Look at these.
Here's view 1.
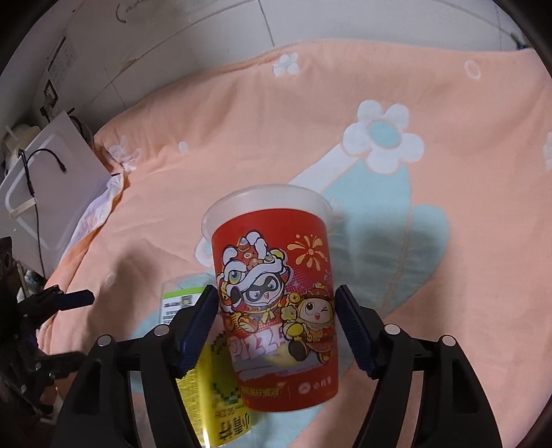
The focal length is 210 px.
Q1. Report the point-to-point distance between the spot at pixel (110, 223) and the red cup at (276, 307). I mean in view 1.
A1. 37.4 centimeters

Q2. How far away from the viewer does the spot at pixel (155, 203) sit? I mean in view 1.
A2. 28.7 centimeters

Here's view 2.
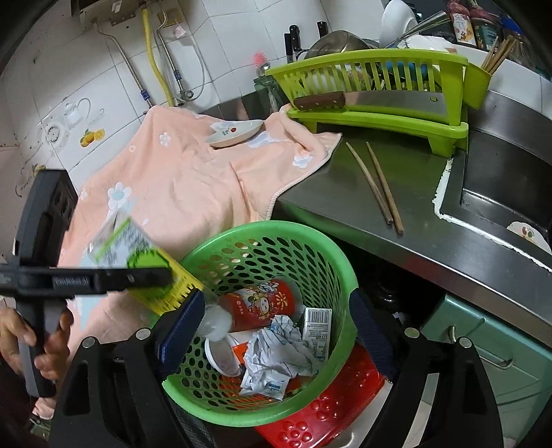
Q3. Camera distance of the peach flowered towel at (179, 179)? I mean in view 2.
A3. 47.6 centimeters

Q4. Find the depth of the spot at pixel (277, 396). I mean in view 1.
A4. 7.7 centimeters

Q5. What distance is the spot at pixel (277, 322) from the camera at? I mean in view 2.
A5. 27.7 centimeters

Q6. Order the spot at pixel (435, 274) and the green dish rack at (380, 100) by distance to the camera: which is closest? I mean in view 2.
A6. The spot at pixel (435, 274)

